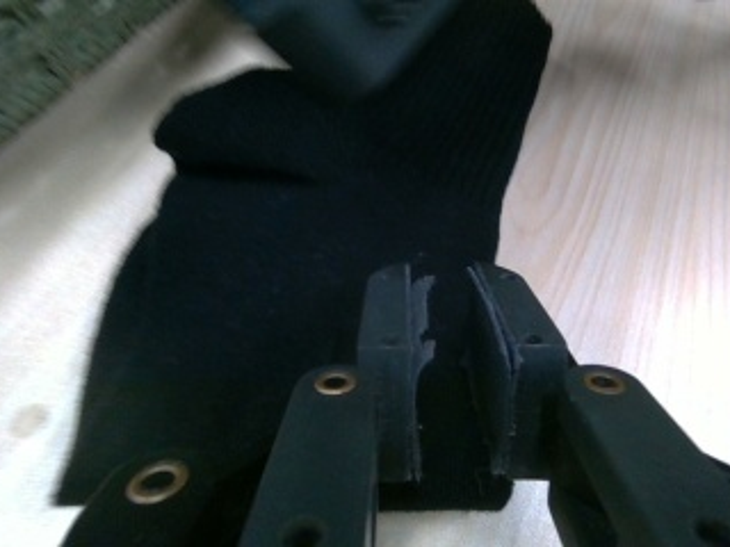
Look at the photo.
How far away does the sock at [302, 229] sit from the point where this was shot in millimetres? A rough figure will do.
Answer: 116 millimeters
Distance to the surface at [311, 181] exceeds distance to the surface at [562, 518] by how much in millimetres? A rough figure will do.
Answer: 57 millimeters
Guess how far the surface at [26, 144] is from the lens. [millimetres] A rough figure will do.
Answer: 129 millimeters
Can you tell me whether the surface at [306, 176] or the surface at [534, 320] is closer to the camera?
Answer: the surface at [534, 320]
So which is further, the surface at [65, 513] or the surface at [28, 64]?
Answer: the surface at [28, 64]
